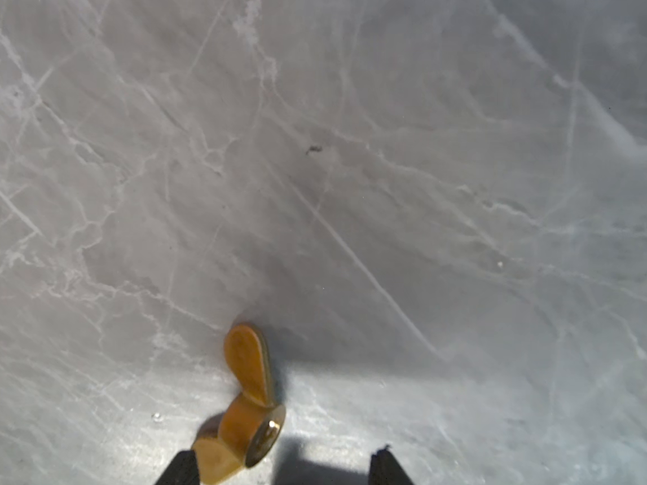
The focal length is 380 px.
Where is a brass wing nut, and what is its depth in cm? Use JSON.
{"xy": [233, 445], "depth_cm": 11.1}
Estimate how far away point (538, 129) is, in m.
0.107
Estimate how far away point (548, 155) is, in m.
0.108
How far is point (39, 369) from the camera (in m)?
0.121
